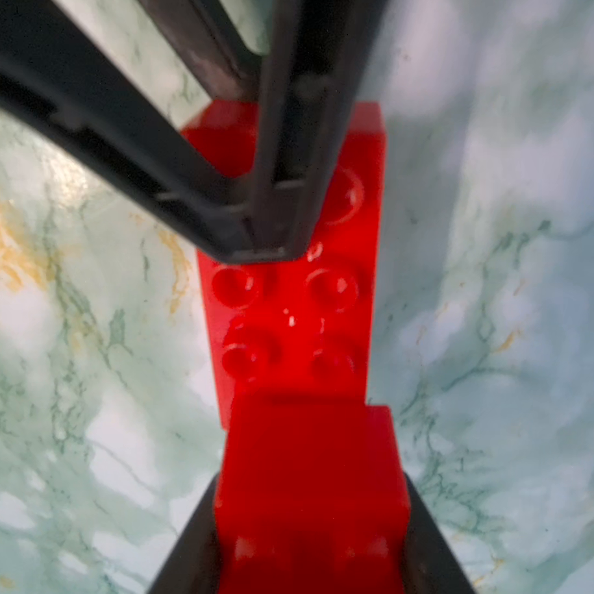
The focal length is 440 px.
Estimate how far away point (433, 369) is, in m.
0.139
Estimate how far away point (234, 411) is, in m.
0.083
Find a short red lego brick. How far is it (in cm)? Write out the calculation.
Position in the image: (313, 502)
Edge pixels: (215, 520), (408, 520)
Apparent size = 408 - 215 = 193 px
True size ~ 3.1 cm
Distance from the camera = focal length * true size / apparent size = 440 * 3.1 / 193 = 7.1 cm
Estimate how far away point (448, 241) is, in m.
0.119
